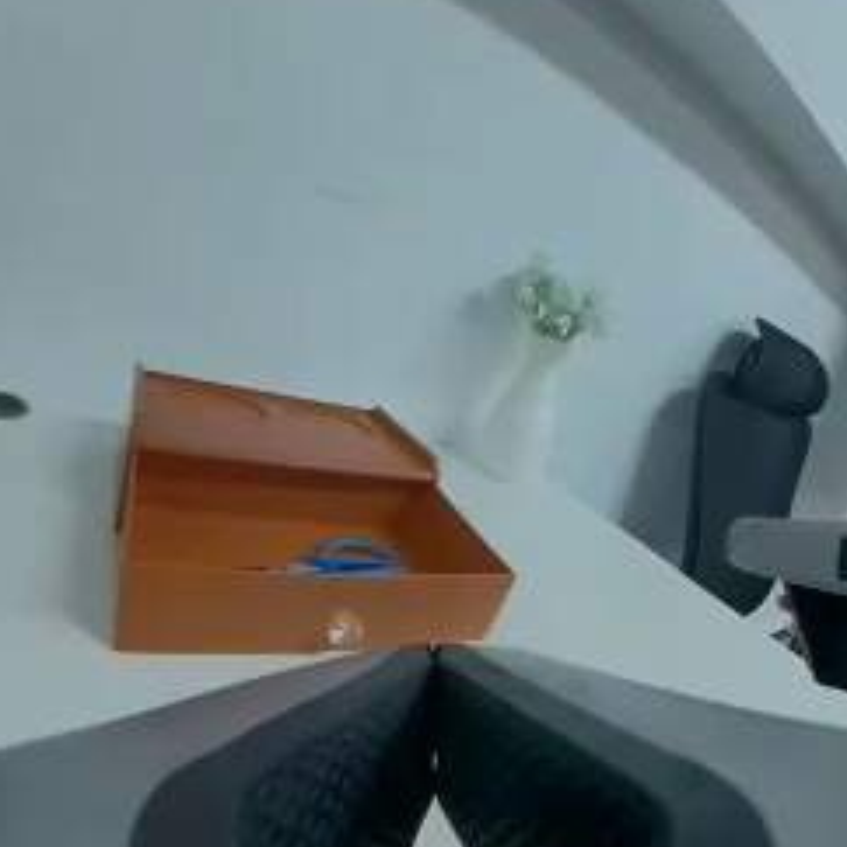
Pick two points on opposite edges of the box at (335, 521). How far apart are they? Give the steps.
Physical size ≈ 28.4 cm
Edge pixels: (121, 509), (470, 530)
Size in pixels = √((470 − 121)² + (530 − 509)²) = 350 px
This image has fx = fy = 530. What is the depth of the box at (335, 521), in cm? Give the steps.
Distance = focal length × physical size ÷ size in pixels = 530 × 28.4 ÷ 350 = 43.0 cm
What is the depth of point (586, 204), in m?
0.845
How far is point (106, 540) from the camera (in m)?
0.353
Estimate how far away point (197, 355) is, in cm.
63.1
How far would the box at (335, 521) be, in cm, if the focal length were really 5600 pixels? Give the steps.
Distance = focal length × physical size ÷ size in pixels = 5600 × 28.4 ÷ 350 = 454.4 cm
